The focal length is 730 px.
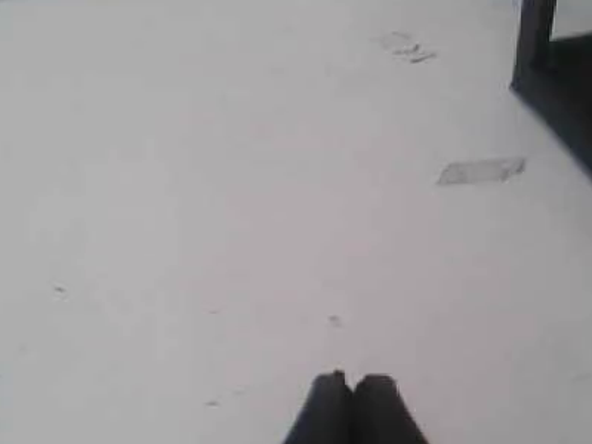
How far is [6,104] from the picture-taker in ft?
1.656

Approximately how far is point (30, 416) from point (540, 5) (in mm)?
339

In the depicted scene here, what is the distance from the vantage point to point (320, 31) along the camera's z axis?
1.848ft

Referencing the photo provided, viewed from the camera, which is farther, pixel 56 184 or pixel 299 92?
pixel 299 92

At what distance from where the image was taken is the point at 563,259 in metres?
0.336

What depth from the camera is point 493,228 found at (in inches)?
14.07

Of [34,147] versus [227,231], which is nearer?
[227,231]

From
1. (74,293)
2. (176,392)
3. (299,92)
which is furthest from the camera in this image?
(299,92)

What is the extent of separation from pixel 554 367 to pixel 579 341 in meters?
0.020

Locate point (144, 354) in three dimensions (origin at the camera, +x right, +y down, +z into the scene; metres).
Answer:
(-0.063, 0.056, 0.310)

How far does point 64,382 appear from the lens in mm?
301

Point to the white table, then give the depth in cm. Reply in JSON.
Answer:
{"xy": [167, 207], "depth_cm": 39.2}

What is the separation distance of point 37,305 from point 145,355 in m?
0.064

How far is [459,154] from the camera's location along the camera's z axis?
41.1cm

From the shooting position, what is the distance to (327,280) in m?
0.337

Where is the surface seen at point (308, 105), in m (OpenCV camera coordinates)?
(0.008, -0.075, 0.470)

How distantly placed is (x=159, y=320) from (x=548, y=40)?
11.03 inches

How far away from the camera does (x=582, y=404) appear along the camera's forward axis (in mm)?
272
